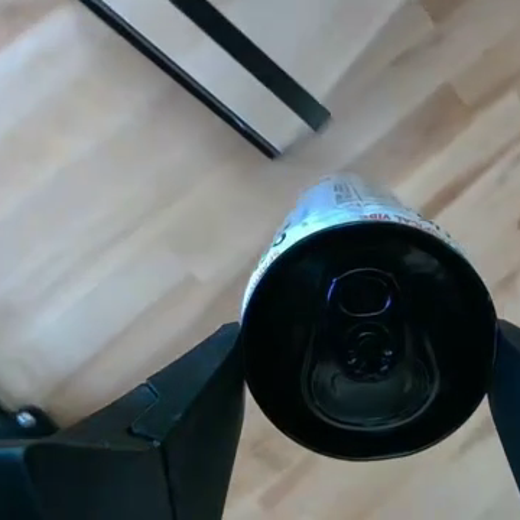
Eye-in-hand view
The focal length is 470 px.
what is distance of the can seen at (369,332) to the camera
Around 0.100 m.
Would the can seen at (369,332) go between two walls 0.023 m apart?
Nope.
